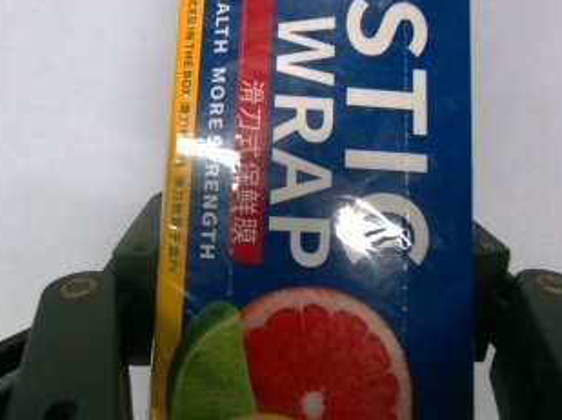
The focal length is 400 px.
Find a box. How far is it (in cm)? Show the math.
Location: (315, 297)
Edges: (164, 201), (470, 201)
Size in pixels = 470 - 164 = 306 px
Physical size ~ 5.5 cm
Depth = focal length * physical size / size in pixels = 400 * 5.5 / 306 = 7.2 cm
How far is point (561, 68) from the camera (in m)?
0.14
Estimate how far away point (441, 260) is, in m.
0.07
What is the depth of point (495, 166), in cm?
13.8
